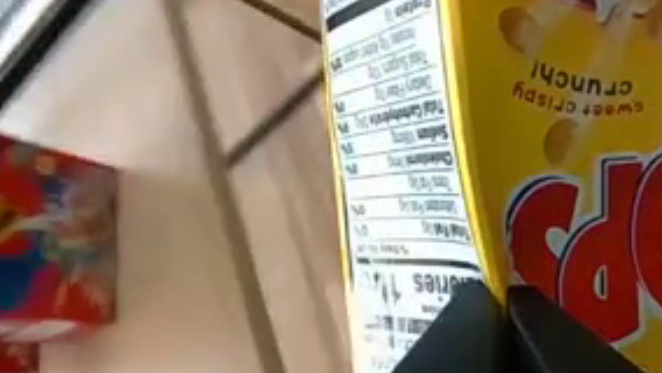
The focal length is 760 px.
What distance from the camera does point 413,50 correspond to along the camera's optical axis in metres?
0.11

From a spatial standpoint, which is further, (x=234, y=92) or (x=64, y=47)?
(x=234, y=92)

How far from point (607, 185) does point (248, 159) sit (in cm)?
42.9

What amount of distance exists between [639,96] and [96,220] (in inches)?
10.55

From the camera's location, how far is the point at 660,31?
4.65 inches

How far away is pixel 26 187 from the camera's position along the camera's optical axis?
0.32m

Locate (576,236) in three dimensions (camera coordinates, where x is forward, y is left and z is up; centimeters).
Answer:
(11.0, -3.7, -0.8)

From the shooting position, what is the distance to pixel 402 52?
113 mm

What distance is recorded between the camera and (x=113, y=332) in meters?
0.33

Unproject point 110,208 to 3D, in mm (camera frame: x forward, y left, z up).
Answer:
(345, 94, -10)

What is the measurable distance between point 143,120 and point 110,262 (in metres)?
0.07

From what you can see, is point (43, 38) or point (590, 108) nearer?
point (590, 108)

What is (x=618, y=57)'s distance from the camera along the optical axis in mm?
115

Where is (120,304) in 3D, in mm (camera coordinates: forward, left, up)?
(330, 87, -49)

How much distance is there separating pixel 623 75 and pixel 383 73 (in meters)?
0.04

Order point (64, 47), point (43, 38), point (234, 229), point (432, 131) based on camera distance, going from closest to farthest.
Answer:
point (432, 131)
point (234, 229)
point (64, 47)
point (43, 38)

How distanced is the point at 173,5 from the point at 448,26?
282 millimetres

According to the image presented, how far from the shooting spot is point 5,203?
1.021ft

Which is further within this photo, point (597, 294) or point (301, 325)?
point (301, 325)

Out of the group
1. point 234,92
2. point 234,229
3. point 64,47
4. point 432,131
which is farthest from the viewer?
point 234,92

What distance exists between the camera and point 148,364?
30.7 centimetres

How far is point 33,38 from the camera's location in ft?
2.49

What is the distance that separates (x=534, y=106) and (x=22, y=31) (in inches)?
29.46
